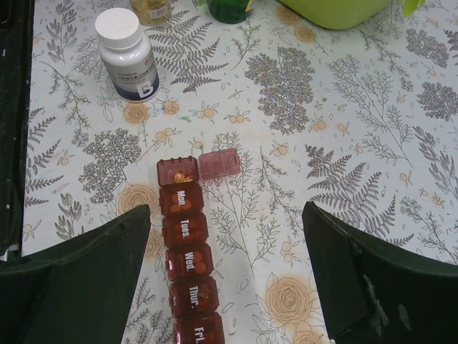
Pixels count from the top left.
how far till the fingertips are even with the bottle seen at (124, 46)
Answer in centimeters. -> 16.9 cm
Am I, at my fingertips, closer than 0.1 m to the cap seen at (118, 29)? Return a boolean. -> False
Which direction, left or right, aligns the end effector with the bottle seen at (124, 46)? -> Left
